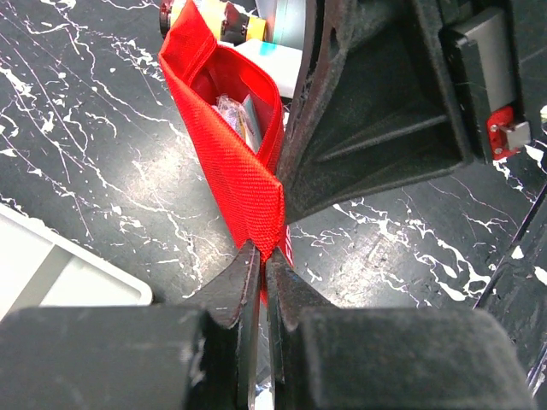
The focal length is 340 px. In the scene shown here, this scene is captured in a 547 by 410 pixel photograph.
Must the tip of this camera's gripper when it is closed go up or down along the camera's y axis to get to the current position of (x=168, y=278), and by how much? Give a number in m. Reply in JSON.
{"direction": "down", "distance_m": 0.042}

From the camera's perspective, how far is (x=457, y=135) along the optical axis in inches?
4.34

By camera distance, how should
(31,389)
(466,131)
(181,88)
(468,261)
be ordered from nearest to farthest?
(31,389) → (466,131) → (181,88) → (468,261)

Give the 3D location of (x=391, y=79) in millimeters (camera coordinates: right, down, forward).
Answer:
(41, -42, 109)

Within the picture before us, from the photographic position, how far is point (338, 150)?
123 millimetres

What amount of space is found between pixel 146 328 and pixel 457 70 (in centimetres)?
10.3

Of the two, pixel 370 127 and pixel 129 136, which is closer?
pixel 370 127

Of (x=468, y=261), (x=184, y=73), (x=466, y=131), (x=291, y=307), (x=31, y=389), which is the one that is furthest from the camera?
(x=468, y=261)

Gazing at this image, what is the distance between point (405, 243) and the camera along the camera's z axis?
12.17 inches

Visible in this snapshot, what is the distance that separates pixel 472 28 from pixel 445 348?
0.089 meters

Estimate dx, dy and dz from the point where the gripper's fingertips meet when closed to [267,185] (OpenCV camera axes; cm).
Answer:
(0.2, -2.7, -2.7)

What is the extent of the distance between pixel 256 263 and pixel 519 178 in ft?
1.125

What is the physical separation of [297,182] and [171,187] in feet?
0.658

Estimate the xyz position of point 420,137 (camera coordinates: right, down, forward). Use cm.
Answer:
(5.7, -2.6, 12.3)

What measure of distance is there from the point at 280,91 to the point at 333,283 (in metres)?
0.182

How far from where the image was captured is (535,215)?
32.7cm

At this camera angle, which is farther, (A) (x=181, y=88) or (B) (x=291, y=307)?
(A) (x=181, y=88)

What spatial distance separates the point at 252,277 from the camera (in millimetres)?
101

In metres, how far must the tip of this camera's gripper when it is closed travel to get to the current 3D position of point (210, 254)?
0.154

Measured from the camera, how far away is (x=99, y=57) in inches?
13.23

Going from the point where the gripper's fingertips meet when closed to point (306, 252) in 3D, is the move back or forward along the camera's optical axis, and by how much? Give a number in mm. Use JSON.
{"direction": "forward", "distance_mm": 151}

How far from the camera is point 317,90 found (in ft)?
0.359

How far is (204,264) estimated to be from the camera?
291 mm

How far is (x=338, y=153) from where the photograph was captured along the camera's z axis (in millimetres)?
124

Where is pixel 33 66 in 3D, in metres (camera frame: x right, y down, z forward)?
(-0.232, -0.140, 0.329)

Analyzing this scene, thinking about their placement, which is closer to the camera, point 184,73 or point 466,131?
point 466,131

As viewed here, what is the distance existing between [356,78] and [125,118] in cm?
27.4
